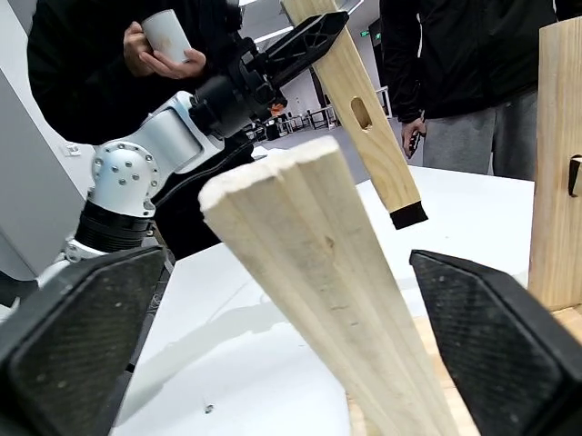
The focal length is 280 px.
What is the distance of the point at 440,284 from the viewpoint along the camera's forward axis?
3.17 inches

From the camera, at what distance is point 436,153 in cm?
92.4

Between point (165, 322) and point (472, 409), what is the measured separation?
0.477m

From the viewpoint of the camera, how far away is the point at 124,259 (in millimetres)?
76

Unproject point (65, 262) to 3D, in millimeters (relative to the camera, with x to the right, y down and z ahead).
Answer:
(-215, 27, 266)

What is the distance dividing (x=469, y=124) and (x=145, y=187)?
0.961 m

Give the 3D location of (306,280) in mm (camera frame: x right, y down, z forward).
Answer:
(6, 16, 96)

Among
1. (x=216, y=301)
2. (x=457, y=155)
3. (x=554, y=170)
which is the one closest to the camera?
(x=554, y=170)

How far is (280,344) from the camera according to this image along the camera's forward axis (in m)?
0.329

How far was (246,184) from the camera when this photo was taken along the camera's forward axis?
0.260 ft

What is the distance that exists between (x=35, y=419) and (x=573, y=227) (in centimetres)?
30.8

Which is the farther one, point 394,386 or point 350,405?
point 350,405

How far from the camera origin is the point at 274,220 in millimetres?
85

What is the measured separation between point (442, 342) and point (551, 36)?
8.80 inches

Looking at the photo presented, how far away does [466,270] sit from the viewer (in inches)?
2.74

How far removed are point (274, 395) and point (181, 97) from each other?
0.289 m

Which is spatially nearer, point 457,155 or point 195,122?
point 195,122

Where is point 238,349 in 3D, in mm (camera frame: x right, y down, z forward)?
(-63, 143, 345)

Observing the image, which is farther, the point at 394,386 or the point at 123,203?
the point at 123,203

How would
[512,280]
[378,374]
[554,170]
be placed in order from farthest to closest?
1. [554,170]
2. [378,374]
3. [512,280]

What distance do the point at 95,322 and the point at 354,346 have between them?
0.089 metres

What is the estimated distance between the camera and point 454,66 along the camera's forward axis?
0.815 metres

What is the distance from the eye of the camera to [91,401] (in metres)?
0.062
